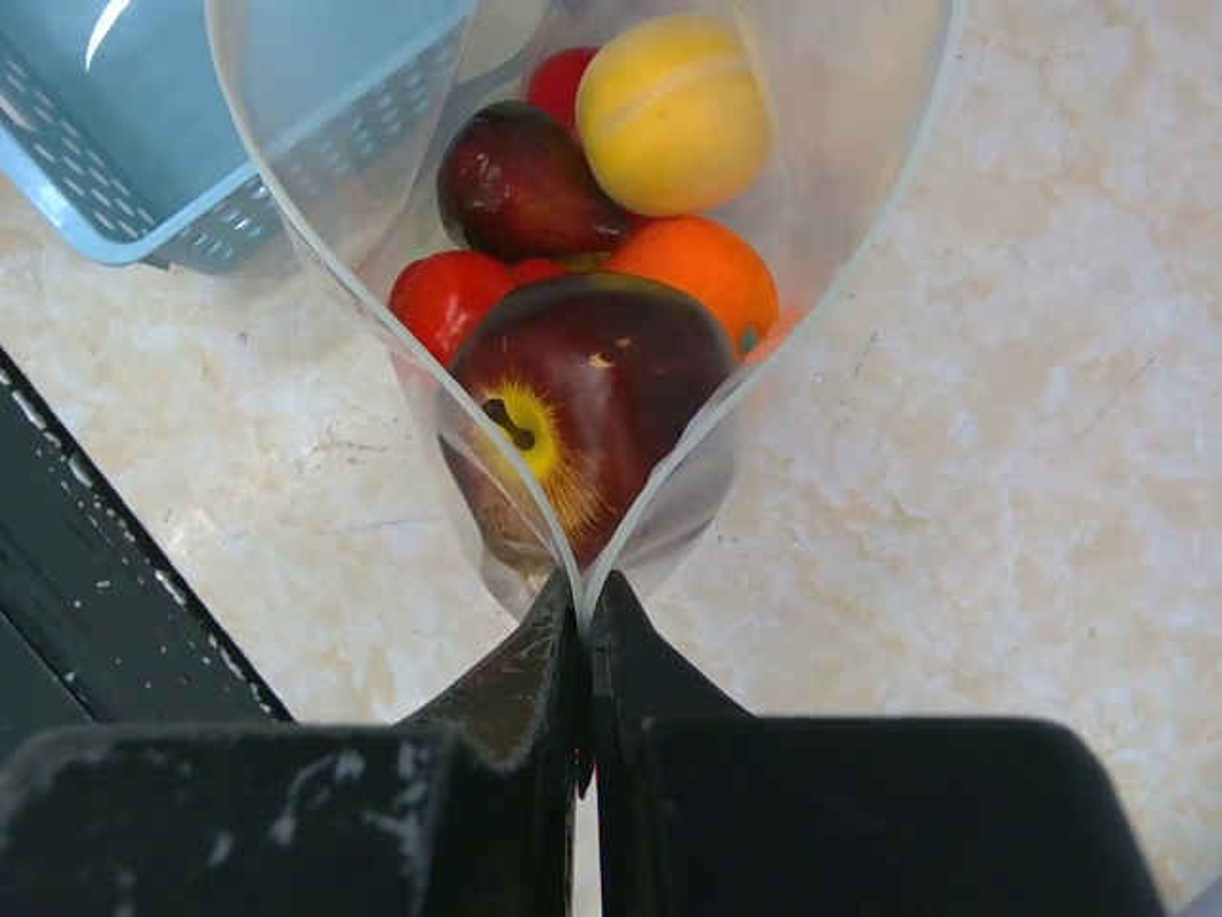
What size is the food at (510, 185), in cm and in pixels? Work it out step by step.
Actual span ≈ 5.4 cm
Edge pixels: (466, 123), (560, 257)
Apparent span = sqrt((560 - 466)^2 + (257 - 123)^2) = 164 px
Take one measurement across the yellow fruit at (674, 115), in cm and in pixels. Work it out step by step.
Actual span ≈ 5.5 cm
Edge pixels: (587, 150), (757, 83)
Apparent span = sqrt((757 - 587)^2 + (150 - 83)^2) = 183 px
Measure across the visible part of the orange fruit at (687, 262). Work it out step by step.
Actual span ≈ 5.6 cm
Edge pixels: (639, 231), (775, 319)
Apparent span = sqrt((775 - 639)^2 + (319 - 231)^2) = 162 px
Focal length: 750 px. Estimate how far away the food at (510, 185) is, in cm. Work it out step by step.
Distance from the camera = focal length * actual span / apparent span = 750 * 5.4 / 164 = 24.7 cm
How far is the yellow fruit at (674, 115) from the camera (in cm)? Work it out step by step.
Distance from the camera = focal length * actual span / apparent span = 750 * 5.5 / 183 = 22.5 cm
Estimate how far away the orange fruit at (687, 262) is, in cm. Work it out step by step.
Distance from the camera = focal length * actual span / apparent span = 750 * 5.6 / 162 = 25.9 cm
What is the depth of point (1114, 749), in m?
0.413
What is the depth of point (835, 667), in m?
0.387
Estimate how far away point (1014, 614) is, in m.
0.399
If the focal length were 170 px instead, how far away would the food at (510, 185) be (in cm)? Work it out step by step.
Distance from the camera = focal length * actual span / apparent span = 170 * 5.4 / 164 = 5.6 cm
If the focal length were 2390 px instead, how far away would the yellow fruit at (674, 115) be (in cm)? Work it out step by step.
Distance from the camera = focal length * actual span / apparent span = 2390 * 5.5 / 183 = 71.8 cm
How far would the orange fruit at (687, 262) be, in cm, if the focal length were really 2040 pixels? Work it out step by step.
Distance from the camera = focal length * actual span / apparent span = 2040 * 5.6 / 162 = 70.5 cm
